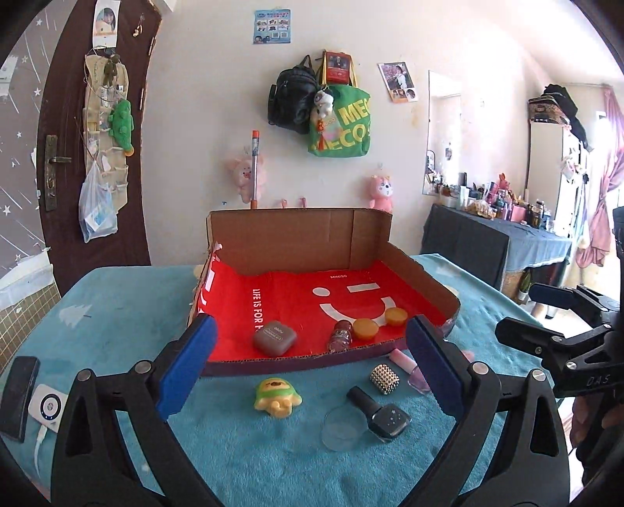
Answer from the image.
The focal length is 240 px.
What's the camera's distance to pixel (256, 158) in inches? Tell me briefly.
I'd estimate 43.6 in.

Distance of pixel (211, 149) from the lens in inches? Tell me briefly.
It's about 45.4 in away.

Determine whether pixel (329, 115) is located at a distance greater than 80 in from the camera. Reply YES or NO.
NO

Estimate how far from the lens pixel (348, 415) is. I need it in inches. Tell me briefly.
Approximately 8.2 in.

